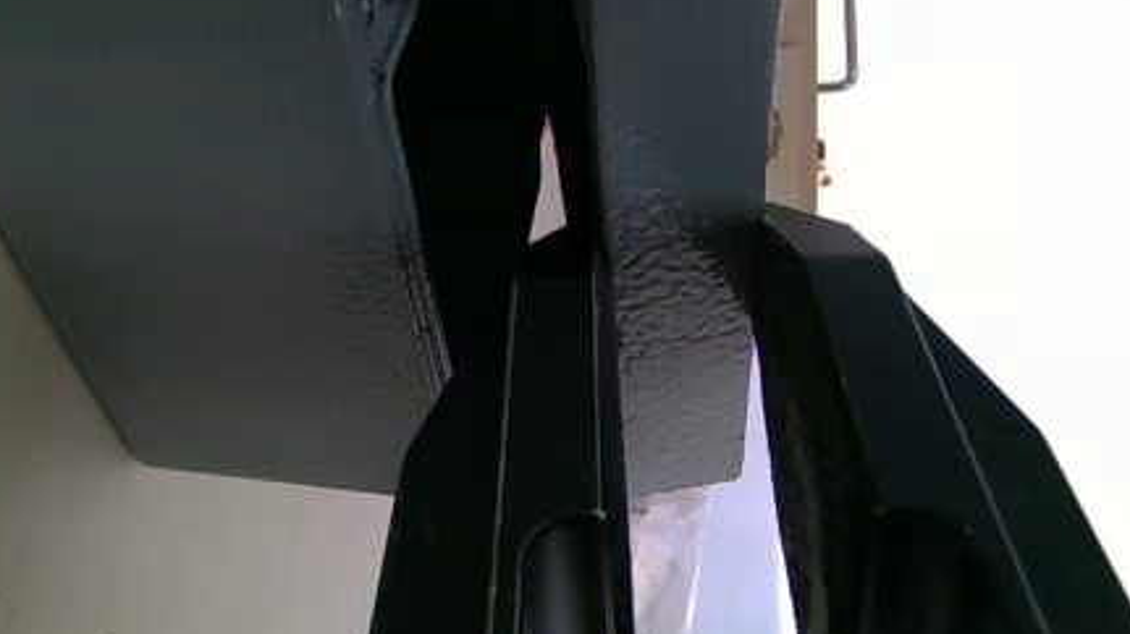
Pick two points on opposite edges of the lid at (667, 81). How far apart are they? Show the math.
Real span ≈ 1.5 cm
Edges: (594, 92), (773, 66)
Span in pixels = √((773 − 594)² + (92 − 66)²) = 181 px
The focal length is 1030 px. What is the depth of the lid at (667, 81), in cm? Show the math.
Distance = focal length × real span / span in pixels = 1030 × 1.5 / 181 = 8.5 cm
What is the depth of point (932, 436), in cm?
6.5
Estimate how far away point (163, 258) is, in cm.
9.8
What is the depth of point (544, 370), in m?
0.076
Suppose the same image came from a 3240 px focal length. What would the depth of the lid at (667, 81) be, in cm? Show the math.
Distance = focal length × real span / span in pixels = 3240 × 1.5 / 181 = 26.9 cm
